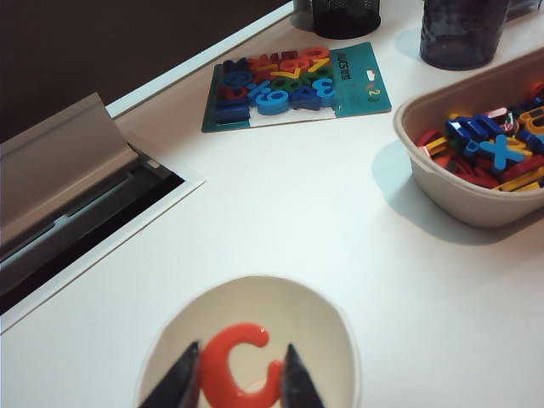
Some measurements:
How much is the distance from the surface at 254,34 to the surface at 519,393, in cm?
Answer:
46.2
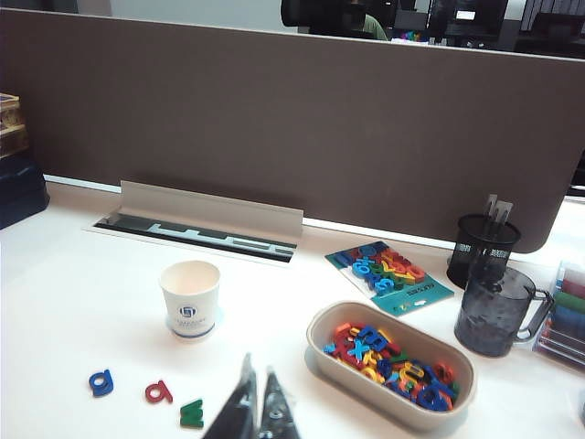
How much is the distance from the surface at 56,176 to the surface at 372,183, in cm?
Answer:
66.6
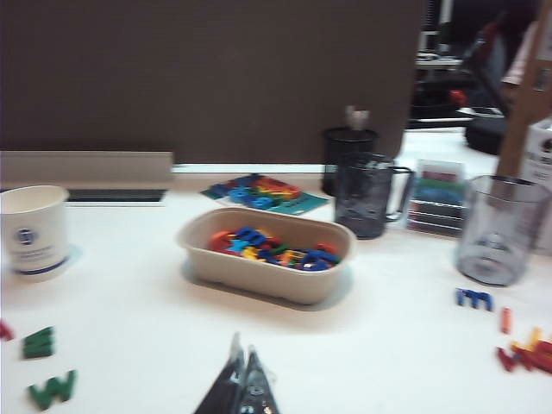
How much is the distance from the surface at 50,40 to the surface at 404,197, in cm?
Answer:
59.8
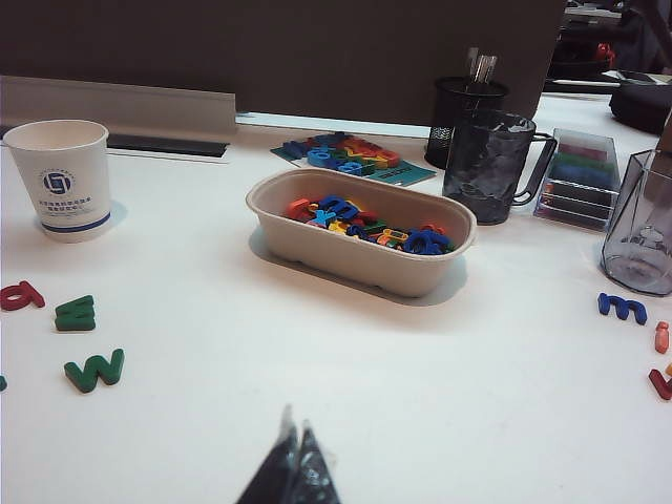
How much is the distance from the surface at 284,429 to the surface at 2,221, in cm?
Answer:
34.0
